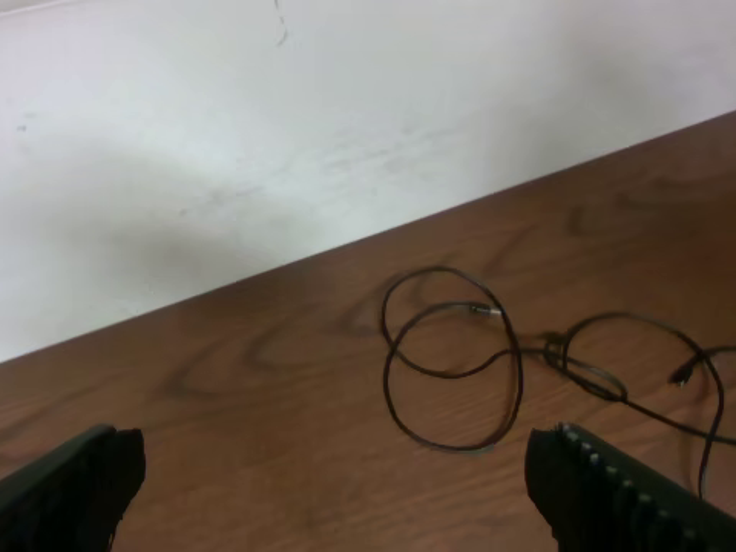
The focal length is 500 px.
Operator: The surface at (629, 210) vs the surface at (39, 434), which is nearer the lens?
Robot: The surface at (39, 434)
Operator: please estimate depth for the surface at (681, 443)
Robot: Around 521mm
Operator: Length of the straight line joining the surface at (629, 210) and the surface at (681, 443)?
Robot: Around 310mm
